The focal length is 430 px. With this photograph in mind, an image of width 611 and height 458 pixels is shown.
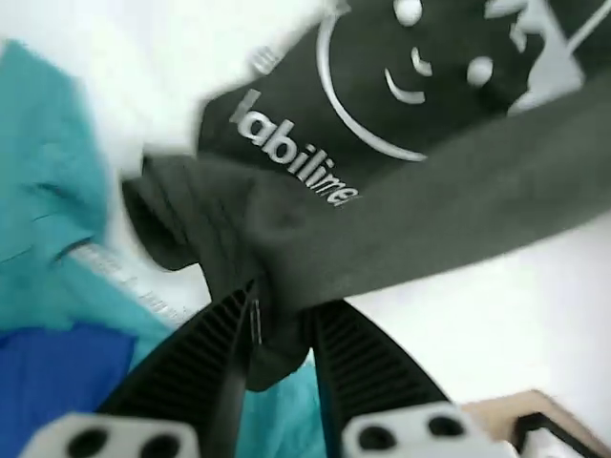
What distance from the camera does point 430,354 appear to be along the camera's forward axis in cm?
23.1

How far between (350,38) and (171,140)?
98mm

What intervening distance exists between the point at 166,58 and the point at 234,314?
0.145m

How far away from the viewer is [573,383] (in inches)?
8.97

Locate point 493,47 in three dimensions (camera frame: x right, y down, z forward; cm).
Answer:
(8.5, -7.6, 18.9)

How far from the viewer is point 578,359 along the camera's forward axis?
0.224m

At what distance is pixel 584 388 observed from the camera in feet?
0.748

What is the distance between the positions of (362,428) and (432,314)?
0.163 metres

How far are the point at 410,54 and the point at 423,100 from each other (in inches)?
0.82

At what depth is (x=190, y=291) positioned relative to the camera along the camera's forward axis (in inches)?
9.16

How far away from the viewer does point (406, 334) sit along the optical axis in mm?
229

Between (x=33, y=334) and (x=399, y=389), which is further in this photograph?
(x=33, y=334)

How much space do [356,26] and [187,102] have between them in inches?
3.39

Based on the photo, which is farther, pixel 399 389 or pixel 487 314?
pixel 487 314

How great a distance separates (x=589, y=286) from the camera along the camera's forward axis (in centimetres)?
21.4

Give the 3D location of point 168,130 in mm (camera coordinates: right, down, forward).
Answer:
(-62, -46, 214)

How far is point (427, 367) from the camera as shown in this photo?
233 mm

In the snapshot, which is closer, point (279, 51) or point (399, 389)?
point (399, 389)

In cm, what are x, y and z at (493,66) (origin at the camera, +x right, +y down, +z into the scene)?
(8.5, -6.8, 18.8)

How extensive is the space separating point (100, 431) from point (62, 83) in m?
0.188

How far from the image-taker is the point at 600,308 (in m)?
0.216
